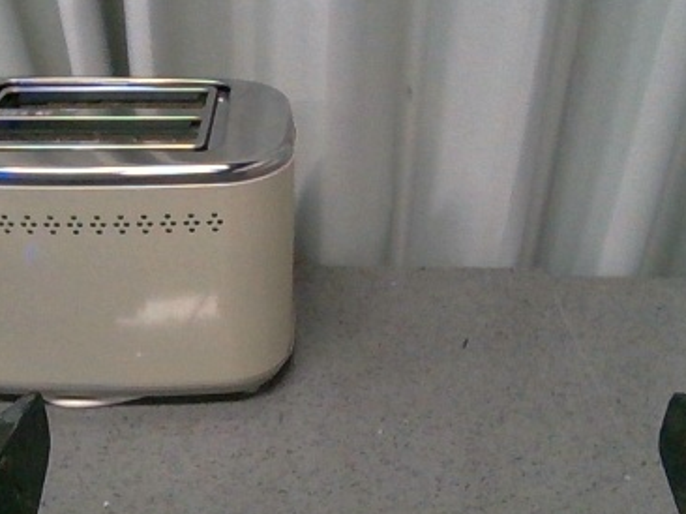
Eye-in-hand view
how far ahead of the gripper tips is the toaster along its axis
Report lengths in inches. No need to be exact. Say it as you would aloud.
Twelve inches

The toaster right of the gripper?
No

